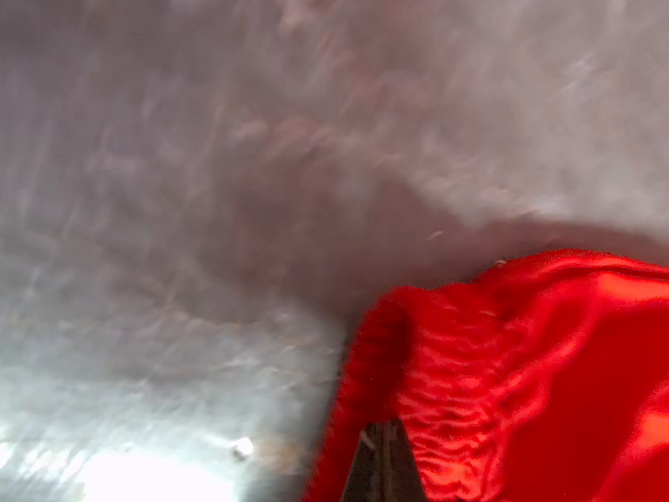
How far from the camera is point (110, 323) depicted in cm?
10.1

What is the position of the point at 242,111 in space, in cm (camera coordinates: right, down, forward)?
(-2.4, -3.5, 10.1)

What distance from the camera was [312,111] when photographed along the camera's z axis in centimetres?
10.6

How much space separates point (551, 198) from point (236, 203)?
0.124 meters

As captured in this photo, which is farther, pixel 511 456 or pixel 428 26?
pixel 511 456

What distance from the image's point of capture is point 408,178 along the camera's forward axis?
120mm

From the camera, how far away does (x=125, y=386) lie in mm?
105

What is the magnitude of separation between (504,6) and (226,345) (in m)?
0.140

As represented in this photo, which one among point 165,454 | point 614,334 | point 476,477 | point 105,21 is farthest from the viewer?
point 614,334

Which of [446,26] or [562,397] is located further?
[562,397]

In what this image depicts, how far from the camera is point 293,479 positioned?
0.127 metres

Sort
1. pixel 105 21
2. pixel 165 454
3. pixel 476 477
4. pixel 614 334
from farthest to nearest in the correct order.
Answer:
pixel 614 334, pixel 476 477, pixel 165 454, pixel 105 21

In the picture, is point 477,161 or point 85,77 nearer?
point 85,77

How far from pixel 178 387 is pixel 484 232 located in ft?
0.365

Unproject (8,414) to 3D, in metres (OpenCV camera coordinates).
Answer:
(-0.075, 0.035, 0.099)

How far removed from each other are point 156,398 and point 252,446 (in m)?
0.032

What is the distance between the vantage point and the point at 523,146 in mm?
133

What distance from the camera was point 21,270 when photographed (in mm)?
94

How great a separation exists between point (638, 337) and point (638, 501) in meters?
0.072

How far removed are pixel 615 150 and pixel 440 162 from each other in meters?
0.097

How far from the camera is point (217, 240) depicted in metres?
0.105

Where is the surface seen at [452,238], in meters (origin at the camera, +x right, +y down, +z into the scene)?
(0.044, -0.005, 0.130)

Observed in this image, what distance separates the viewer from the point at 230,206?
0.343 feet
